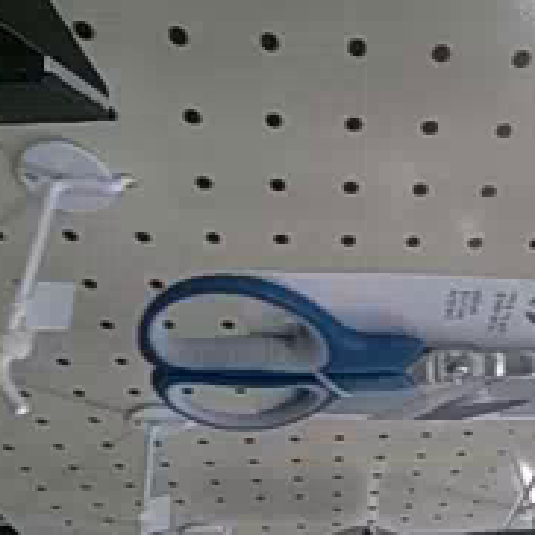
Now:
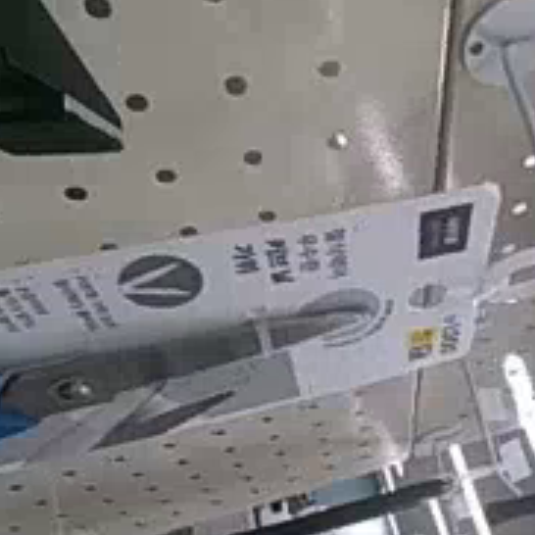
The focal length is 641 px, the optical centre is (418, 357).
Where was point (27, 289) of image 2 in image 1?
[479, 294]
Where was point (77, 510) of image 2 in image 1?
[231, 501]
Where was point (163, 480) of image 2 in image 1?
[309, 492]
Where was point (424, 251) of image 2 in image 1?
out of view
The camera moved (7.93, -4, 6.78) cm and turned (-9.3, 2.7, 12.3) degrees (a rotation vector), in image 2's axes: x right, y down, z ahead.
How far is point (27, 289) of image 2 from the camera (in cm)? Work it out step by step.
In image 1: (479, 294)
Lens distortion: small
Without the rotation = (479, 294) rotated by (9.3, -2.7, -12.3) degrees = (424, 179)
Parallax in x = 424 - 27 = 397 px
Pixels from centre = 424 - 418 = 6 px
Depth = (focal length * move right - pixels from centre * move ahead) / parallax = (641 * 7.93 - 6 * 6.78) / 397 = (5083.13 - 40.68) / 397 = 5042.45 / 397 = 12.7 cm
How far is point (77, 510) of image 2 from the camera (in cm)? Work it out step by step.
In image 1: (231, 501)
Lens distortion: small
Without the rotation = (231, 501) rotated by (9.3, -2.7, -12.3) degrees = (227, 436)
Parallax in x = 227 - 77 = 150 px
Pixels from centre = 227 - 418 = -191 px
Depth = (focal length * move right - pixels from centre * move ahead) / parallax = (641 * 7.93 - (-191) * 6.78) / 150 = (5083.13 - (-1294.98)) / 150 = 6378.11 / 150 = 42.5 cm
